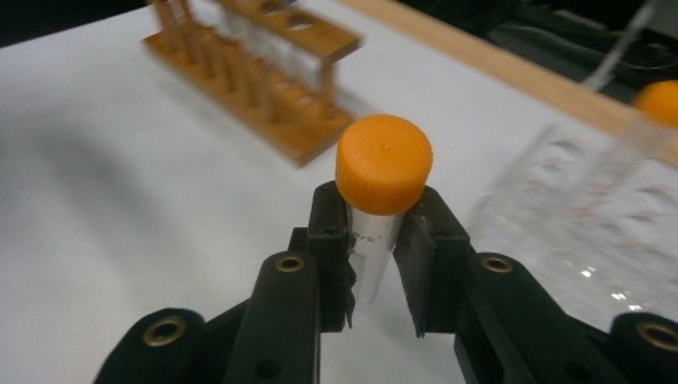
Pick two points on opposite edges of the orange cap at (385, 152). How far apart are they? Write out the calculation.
Physical span ≈ 2.3 cm
Edges: (366, 212), (397, 118)
Span in pixels = √((397 - 366)² + (212 - 118)²) = 99 px
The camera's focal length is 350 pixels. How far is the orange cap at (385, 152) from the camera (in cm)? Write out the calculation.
Distance from the camera = focal length · physical span / span in pixels = 350 · 2.3 / 99 = 8.1 cm
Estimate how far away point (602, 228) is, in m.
0.202
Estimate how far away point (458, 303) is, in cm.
7.8
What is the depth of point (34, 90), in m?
0.327
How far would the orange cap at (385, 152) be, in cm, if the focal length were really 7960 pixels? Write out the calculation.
Distance from the camera = focal length · physical span / span in pixels = 7960 · 2.3 / 99 = 184.9 cm
